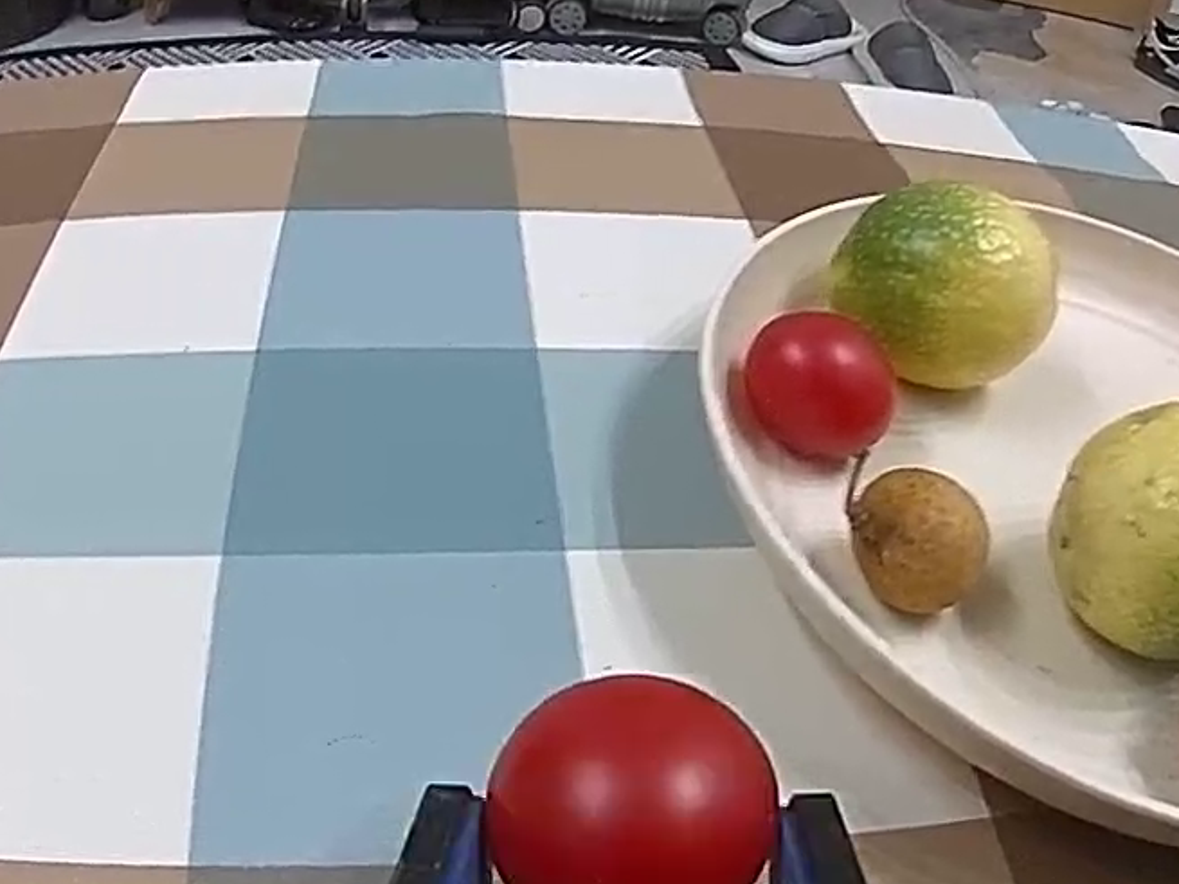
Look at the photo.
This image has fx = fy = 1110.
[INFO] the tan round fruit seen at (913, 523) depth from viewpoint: 19.1 cm
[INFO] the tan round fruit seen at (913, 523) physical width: 2.5 cm
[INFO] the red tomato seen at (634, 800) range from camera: 11.0 cm
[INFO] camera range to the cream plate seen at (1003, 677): 19.6 cm
